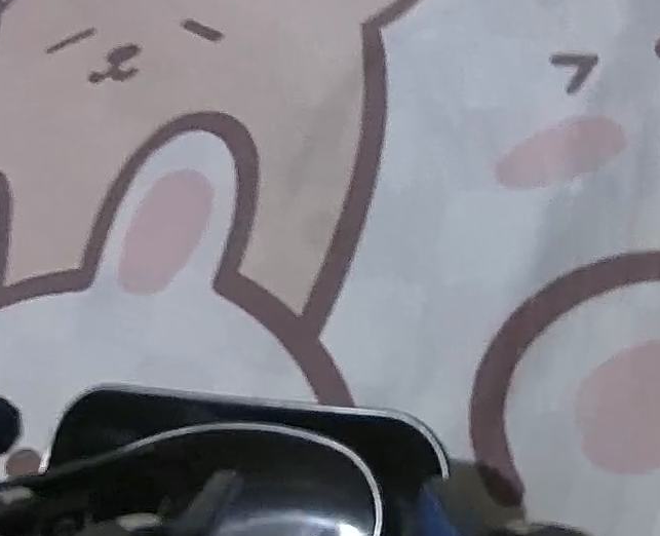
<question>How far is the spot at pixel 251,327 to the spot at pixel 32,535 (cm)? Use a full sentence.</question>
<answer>The segment joining the spot at pixel 251,327 and the spot at pixel 32,535 has a length of 16.5 centimeters.</answer>
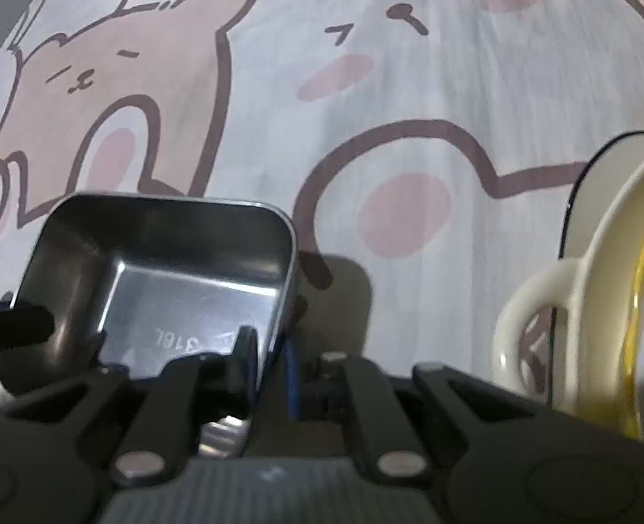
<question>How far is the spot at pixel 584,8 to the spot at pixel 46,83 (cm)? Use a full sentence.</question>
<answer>The segment joining the spot at pixel 584,8 and the spot at pixel 46,83 has a length of 49.7 centimeters.</answer>
